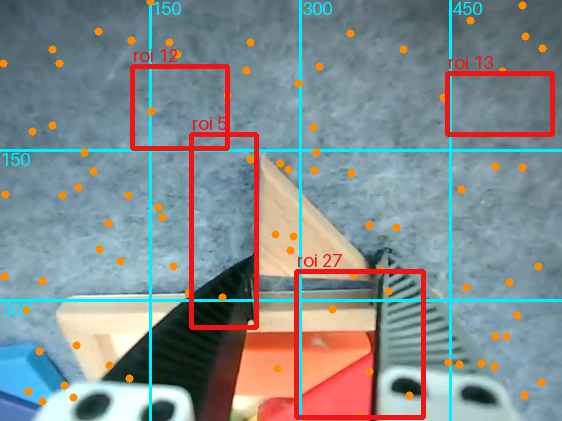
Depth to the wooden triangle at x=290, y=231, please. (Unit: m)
0.109 m
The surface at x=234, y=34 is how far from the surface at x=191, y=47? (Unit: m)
0.010 m
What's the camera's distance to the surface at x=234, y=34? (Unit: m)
0.086 m
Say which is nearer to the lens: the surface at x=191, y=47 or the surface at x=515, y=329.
The surface at x=191, y=47
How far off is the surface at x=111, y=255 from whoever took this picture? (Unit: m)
0.122 m
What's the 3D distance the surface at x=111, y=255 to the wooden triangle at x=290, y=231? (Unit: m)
0.056 m
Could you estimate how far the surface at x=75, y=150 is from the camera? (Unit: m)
0.103 m
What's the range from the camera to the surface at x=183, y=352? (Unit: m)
0.088 m
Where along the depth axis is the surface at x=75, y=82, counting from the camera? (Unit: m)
0.094 m
